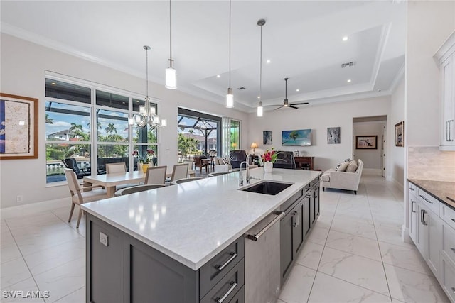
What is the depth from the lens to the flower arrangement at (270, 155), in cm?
300.3
